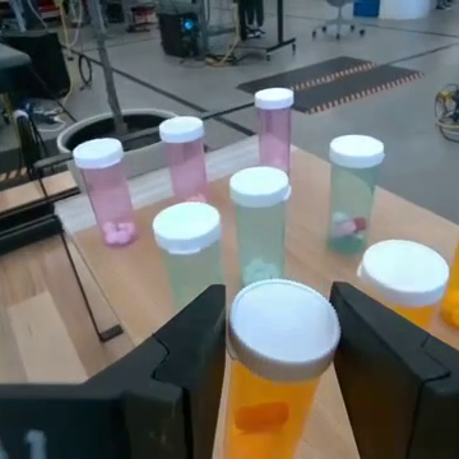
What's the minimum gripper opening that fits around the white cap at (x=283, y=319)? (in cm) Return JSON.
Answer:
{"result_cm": 2.4}
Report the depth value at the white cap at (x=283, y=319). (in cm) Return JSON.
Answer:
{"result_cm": 9.3}
